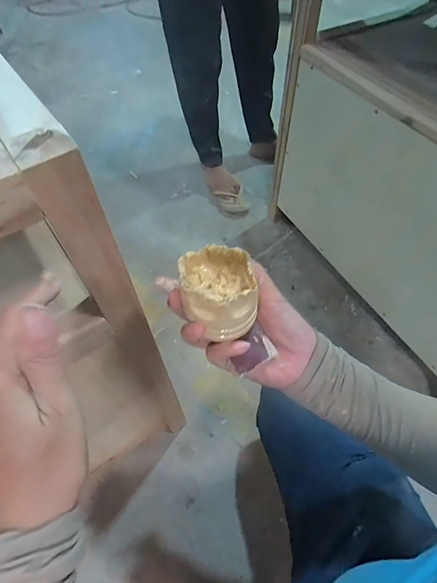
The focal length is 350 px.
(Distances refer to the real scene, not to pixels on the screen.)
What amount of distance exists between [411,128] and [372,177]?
0.587 ft

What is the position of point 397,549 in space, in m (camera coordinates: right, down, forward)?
(0.209, 0.302, 0.404)

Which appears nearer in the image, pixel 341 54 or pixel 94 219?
pixel 94 219

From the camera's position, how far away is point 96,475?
2.463ft

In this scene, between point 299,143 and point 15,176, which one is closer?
point 15,176

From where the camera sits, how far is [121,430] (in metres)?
0.65

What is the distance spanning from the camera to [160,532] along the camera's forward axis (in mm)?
712

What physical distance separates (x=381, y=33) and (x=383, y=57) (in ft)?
0.26

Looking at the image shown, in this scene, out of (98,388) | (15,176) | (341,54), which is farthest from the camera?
(341,54)

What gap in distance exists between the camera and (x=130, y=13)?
2192 mm

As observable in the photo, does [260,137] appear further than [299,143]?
Yes

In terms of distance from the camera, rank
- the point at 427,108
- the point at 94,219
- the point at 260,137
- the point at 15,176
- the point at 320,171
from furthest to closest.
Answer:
1. the point at 260,137
2. the point at 320,171
3. the point at 427,108
4. the point at 94,219
5. the point at 15,176

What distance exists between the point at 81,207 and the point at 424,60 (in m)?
0.82

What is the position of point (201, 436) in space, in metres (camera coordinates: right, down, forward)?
(-0.041, 0.341, 0.816)

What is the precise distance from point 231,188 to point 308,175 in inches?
14.20

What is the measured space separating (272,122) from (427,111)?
771 mm

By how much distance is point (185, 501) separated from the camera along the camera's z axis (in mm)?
751

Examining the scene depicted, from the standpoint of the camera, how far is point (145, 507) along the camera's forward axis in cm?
73.1

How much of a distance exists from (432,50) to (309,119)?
0.28m

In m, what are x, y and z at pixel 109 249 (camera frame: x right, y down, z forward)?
(-0.096, -0.037, 0.306)

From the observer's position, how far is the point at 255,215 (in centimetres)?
124.5

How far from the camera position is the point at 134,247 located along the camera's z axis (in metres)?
1.09

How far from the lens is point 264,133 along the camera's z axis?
1331 mm
